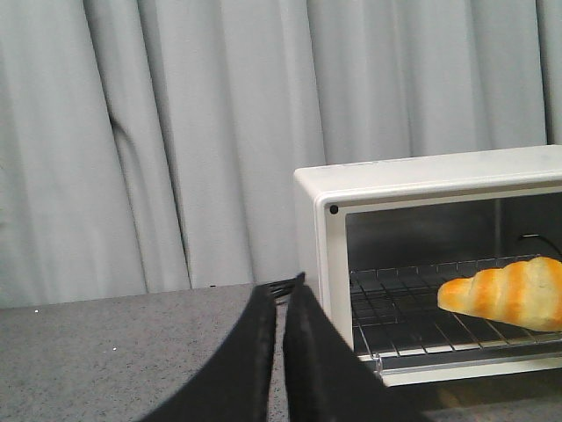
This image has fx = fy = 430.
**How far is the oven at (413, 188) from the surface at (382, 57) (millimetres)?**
Around 398 millimeters

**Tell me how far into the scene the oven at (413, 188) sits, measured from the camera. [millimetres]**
Around 366 millimeters

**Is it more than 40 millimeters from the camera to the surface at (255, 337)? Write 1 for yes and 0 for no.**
1

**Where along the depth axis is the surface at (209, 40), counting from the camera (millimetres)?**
Around 671 millimeters

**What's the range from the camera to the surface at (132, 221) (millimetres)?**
Around 716 millimeters

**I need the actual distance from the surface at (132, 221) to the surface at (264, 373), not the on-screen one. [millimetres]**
Around 688 millimeters

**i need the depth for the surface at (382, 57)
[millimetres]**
Around 697 millimeters

